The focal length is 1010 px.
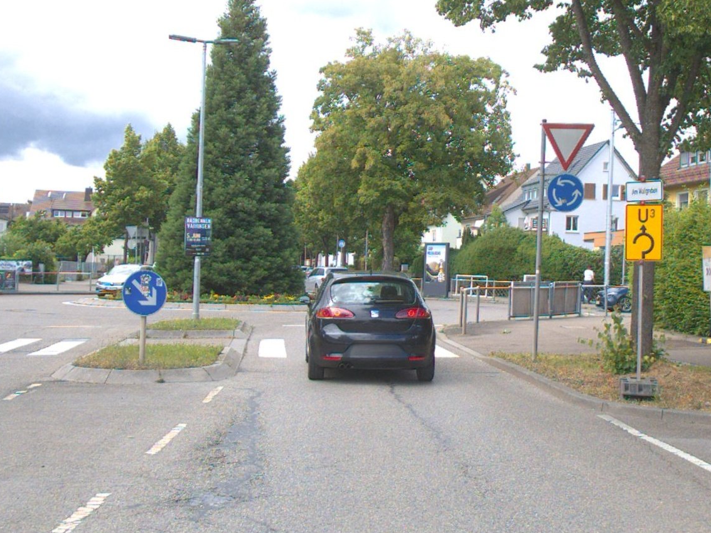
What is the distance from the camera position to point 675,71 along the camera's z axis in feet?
45.6

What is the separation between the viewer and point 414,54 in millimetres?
59283

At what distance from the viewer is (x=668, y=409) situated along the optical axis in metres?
10.5

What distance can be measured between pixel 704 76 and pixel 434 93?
43.6 metres

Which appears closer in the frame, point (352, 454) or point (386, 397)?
point (352, 454)

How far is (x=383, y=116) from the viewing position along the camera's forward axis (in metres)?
67.4

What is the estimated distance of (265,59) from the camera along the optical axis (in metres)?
38.2

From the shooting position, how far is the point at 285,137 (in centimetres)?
3852

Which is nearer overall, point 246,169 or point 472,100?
point 246,169

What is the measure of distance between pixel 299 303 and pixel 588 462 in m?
26.9

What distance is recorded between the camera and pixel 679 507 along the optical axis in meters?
6.52

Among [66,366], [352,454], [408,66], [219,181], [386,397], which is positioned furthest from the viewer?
[408,66]

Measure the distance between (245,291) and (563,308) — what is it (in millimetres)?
13340

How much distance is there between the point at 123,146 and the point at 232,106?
27937 mm

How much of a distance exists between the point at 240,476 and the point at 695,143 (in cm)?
1095

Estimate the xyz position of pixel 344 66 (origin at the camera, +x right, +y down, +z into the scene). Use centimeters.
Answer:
(-64, -1091, 5786)

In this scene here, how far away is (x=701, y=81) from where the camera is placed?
52.5ft

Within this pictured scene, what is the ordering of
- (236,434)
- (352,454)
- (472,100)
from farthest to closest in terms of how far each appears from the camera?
(472,100) → (236,434) → (352,454)

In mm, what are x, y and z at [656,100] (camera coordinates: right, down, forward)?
(4024, -2127, 13490)

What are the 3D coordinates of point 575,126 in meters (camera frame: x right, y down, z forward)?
(3.49, -2.11, 16.04)

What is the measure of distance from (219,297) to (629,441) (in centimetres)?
2678

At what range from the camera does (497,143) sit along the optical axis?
201 feet

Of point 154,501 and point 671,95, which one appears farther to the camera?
point 671,95
